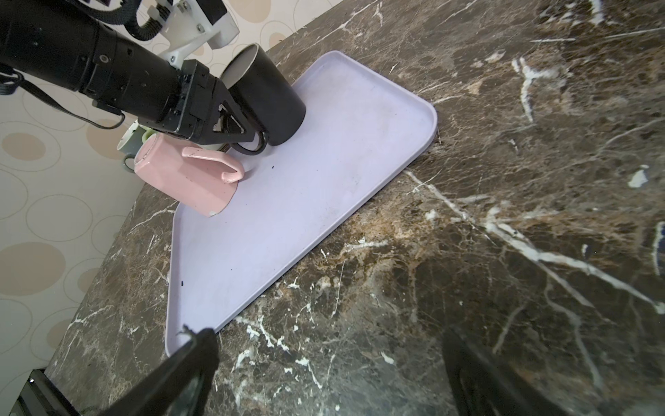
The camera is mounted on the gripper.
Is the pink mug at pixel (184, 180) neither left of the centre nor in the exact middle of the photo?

no

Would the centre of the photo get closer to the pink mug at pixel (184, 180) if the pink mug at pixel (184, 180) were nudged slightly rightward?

yes

